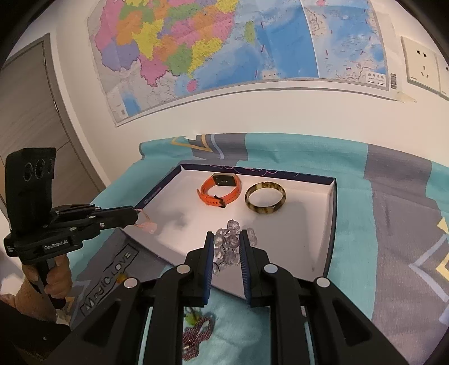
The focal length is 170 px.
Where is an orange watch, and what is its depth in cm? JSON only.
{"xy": [219, 179], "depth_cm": 29.7}
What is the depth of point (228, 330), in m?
0.130
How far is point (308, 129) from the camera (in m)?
0.287
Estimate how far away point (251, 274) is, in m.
0.078
